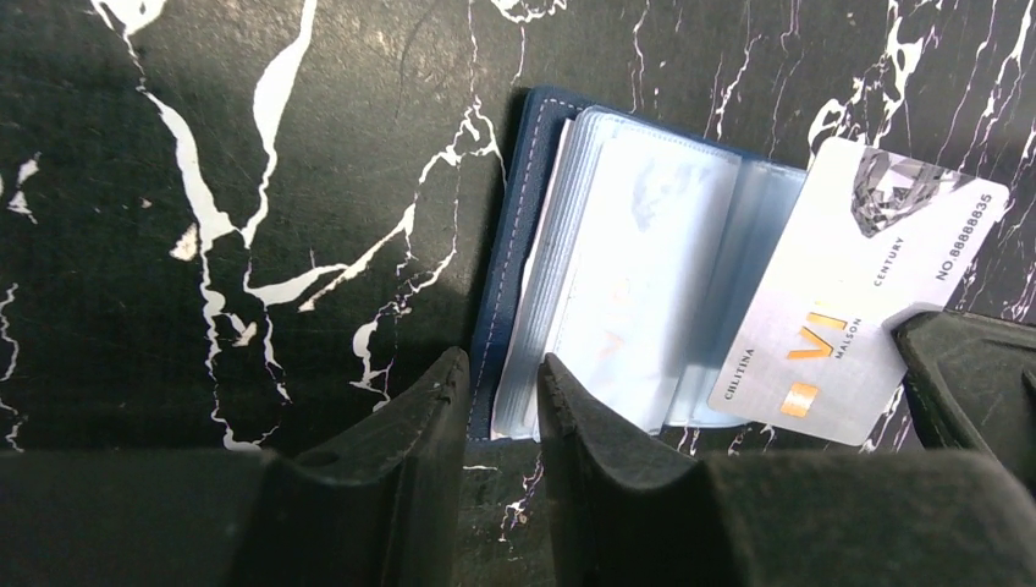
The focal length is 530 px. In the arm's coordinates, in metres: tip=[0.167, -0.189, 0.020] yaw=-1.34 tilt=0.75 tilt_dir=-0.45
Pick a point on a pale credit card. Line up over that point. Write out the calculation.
Pale credit card: at (893, 219)
Spot straight below the gripper: (500, 361)
Error right in the picture ≈ 0.095 m
Error up in the picture ≈ 0.039 m
Picture right, in the arm's axes = (cos(yaw), sin(yaw)) = (cos(-1.34), sin(-1.34)) = (0.229, -0.973)
Picture up, in the arm's axes = (-sin(yaw), cos(yaw)) = (0.973, 0.229)
Move = error right × picture right + error up × picture up = 0.095 × (0.229, -0.973) + 0.039 × (0.973, 0.229) = (0.060, -0.084) m
Goal = tip + move = (0.167, -0.189) + (0.060, -0.084) = (0.227, -0.273) m
Length of the move = √(0.060² + (-0.084)²) = 0.103 m
Lined up already (within 0.02 m)? 0.103 ≥ 0.02, so no
